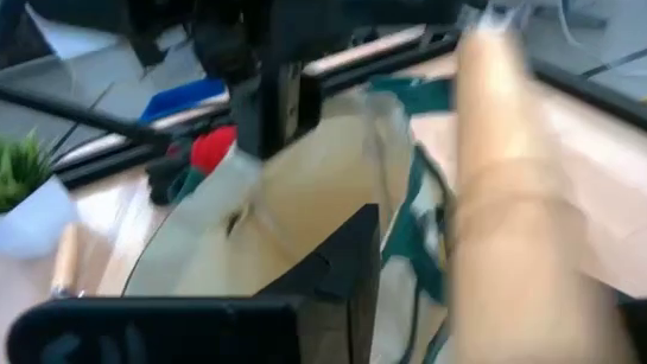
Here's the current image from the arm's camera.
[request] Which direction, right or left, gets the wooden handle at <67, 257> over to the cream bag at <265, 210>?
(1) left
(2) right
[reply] (2) right
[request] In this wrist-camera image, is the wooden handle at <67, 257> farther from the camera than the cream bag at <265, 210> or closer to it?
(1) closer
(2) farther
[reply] (2) farther
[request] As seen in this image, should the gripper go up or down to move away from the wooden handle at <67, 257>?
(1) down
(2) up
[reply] (2) up
